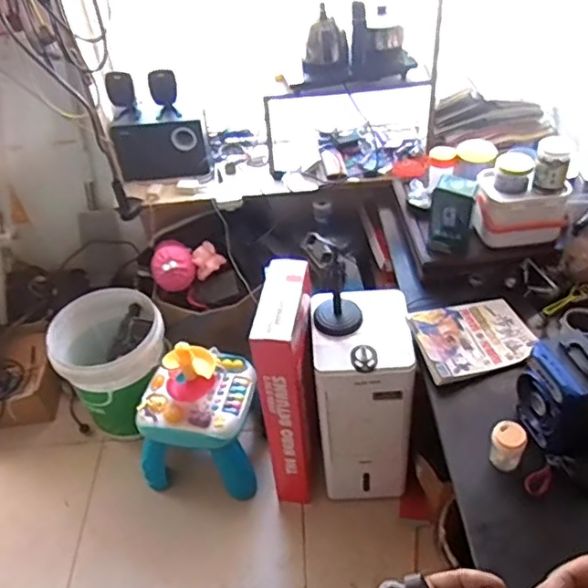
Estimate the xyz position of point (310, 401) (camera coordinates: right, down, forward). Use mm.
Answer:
(37, 238, 1311)

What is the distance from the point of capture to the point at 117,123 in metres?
1.736

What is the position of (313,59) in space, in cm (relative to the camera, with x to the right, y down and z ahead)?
(5.3, -63.1, 159.3)

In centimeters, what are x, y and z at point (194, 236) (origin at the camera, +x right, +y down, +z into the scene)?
(-30.9, -17.9, 183.0)

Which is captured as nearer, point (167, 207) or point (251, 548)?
point (251, 548)

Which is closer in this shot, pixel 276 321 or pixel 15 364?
pixel 276 321

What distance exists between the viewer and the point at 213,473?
167.0cm

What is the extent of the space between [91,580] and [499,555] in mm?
1024

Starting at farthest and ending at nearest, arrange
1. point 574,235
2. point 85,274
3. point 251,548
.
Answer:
point 85,274 → point 251,548 → point 574,235

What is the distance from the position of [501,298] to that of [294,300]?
51.5 cm

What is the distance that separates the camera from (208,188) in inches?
69.57

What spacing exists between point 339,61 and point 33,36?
777 millimetres

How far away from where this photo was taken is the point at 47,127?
1.661m

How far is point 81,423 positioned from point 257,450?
0.552 metres

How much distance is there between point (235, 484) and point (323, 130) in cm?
111.1

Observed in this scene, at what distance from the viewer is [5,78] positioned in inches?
60.11

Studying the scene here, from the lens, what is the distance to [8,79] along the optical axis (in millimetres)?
1533

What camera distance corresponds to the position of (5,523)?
1.610 m

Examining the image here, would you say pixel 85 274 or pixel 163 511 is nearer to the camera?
pixel 163 511

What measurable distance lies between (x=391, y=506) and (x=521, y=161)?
36.51 inches

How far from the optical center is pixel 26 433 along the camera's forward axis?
183.9 cm

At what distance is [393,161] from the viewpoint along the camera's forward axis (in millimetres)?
1770

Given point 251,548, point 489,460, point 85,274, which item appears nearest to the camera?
point 489,460
